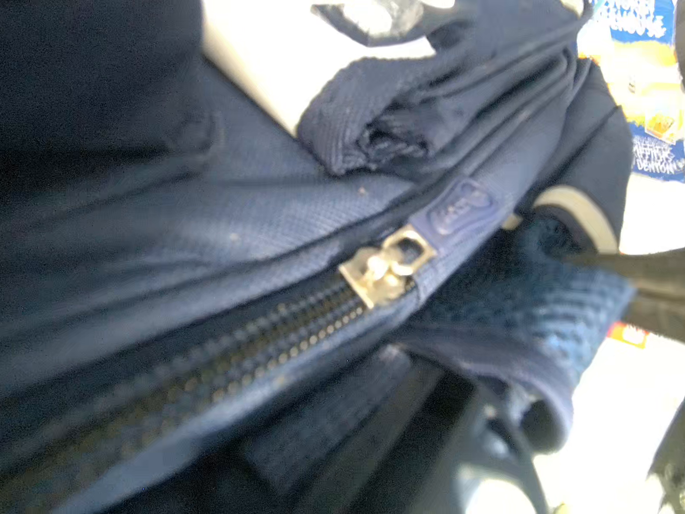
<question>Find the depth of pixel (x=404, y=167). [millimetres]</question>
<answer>66</answer>
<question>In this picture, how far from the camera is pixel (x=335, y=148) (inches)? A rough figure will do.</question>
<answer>2</answer>
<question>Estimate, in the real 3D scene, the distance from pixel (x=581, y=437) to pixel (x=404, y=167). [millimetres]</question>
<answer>274</answer>
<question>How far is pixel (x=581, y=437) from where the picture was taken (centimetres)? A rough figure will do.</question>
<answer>21</answer>
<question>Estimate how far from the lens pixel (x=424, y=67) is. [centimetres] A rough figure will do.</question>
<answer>7</answer>
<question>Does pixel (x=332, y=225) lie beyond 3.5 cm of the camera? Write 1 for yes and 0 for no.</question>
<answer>1</answer>
